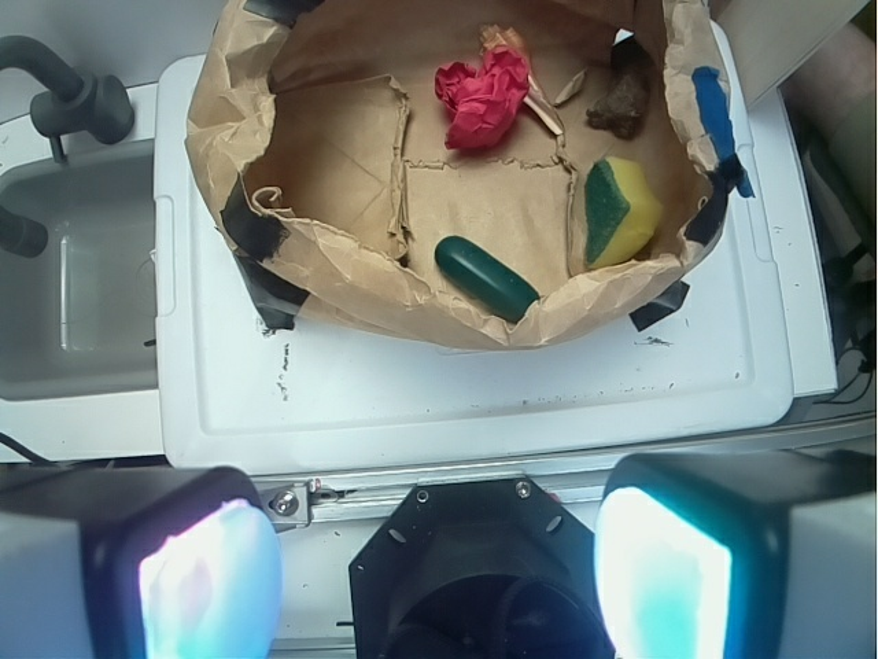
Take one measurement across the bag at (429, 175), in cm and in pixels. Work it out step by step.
True size: about 23.2 cm
Edges: (195, 175), (744, 175)
Apparent size = 744 - 195 = 549 px
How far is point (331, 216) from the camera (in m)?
0.300
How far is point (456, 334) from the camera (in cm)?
17.0
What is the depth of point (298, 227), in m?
0.169
